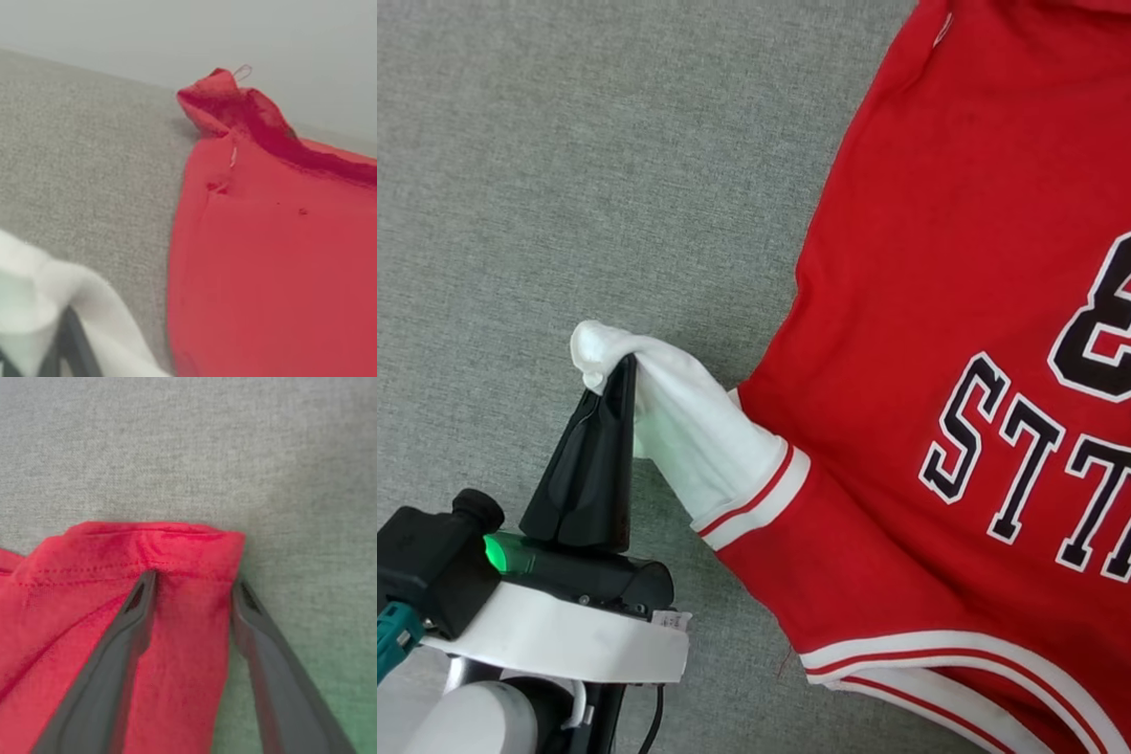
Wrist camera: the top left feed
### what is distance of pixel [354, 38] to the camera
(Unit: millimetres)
Roughly 604 mm

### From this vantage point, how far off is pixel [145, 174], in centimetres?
Roughly 29.3 cm

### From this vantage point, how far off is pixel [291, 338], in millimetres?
Roughly 230 mm

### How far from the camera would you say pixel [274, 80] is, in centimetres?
Roughly 61.5 cm

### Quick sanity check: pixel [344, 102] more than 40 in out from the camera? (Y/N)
N

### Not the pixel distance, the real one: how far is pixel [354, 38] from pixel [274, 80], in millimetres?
Roughly 74 mm

